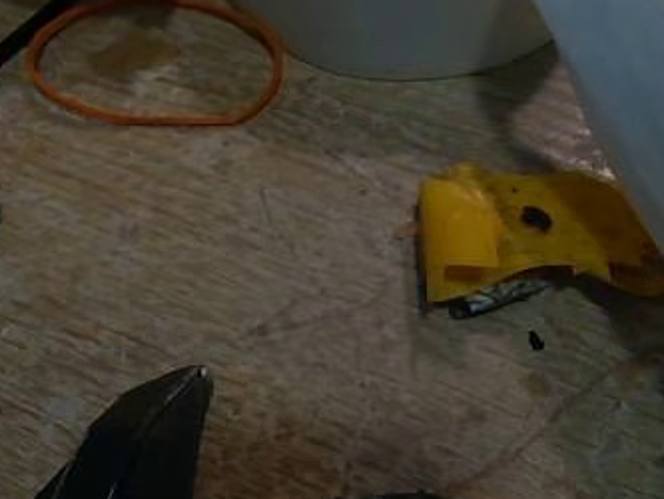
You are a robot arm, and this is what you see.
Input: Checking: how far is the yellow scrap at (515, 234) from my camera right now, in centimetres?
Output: The yellow scrap at (515, 234) sits about 11.9 centimetres away.
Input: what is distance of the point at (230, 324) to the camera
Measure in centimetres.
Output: Looks like 12.3 centimetres.
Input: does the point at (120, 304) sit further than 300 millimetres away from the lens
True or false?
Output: false
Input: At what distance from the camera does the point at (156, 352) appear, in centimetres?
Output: Roughly 12.2 centimetres.
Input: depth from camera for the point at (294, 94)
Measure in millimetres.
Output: Approximately 151 millimetres.
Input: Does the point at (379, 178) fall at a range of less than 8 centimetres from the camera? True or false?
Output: false
